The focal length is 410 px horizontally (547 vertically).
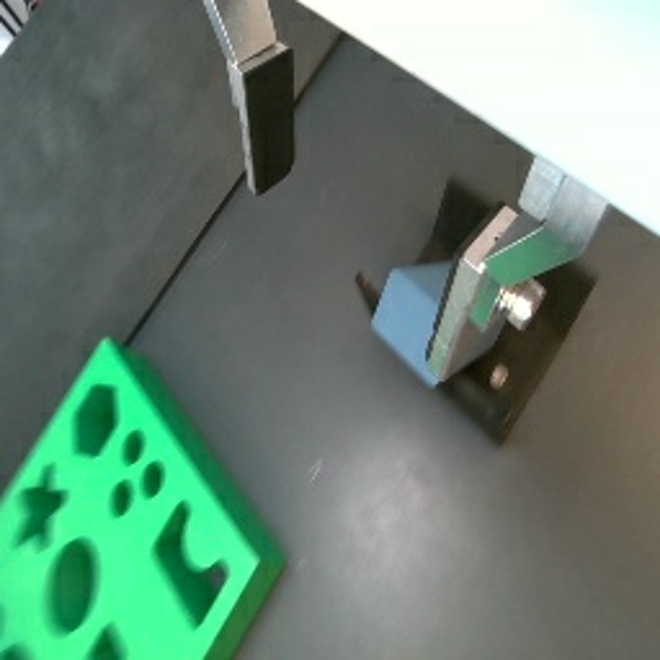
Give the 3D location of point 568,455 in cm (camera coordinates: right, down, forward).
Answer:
(17.1, 6.4, 27.8)

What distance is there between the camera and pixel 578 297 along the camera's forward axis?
27.7 centimetres

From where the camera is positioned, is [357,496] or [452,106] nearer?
[357,496]

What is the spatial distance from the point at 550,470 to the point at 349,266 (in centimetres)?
20.2

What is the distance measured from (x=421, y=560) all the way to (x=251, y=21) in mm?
273

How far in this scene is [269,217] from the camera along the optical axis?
422 mm

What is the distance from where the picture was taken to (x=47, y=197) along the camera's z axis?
1.280 feet

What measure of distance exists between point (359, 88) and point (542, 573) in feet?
1.213

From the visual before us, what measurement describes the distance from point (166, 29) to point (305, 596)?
41.3 cm

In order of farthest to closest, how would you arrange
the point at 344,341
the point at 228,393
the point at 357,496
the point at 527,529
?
the point at 228,393
the point at 344,341
the point at 357,496
the point at 527,529

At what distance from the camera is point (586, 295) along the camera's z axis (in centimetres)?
27.3

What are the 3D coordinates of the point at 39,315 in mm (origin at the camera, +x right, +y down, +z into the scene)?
(-286, -13, 405)

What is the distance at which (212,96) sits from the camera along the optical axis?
419 millimetres

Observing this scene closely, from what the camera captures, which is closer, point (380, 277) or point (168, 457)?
point (168, 457)

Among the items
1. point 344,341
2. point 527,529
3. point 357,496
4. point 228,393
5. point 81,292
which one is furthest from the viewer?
point 81,292

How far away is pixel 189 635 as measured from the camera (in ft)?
0.923

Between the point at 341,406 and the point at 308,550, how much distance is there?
91 mm

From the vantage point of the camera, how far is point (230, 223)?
1.434 feet

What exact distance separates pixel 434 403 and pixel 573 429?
0.315 ft

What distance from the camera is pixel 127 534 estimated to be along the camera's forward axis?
319mm

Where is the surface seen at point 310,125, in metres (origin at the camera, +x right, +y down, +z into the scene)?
(-0.012, -0.169, 0.436)

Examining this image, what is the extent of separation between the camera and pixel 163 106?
40.7 centimetres

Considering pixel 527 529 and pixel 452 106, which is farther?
pixel 452 106
